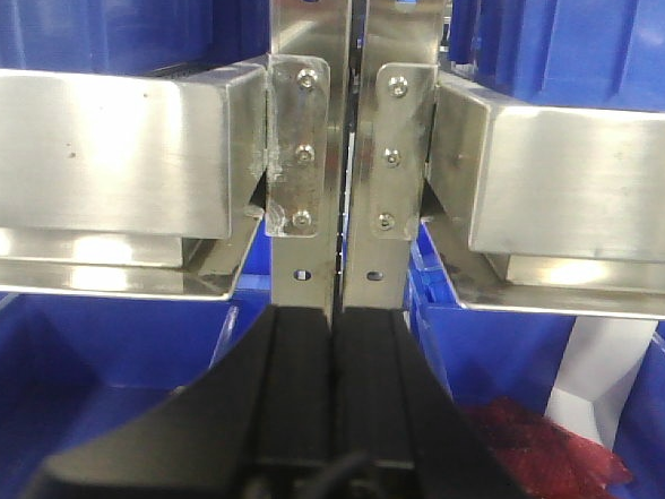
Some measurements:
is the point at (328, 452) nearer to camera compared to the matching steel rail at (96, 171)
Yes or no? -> Yes.
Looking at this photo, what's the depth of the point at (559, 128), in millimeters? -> 233
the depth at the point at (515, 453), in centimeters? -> 83.3
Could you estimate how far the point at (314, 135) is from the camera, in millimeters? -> 365
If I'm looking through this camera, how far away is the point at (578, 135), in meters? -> 0.234
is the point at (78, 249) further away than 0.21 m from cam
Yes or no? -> Yes.
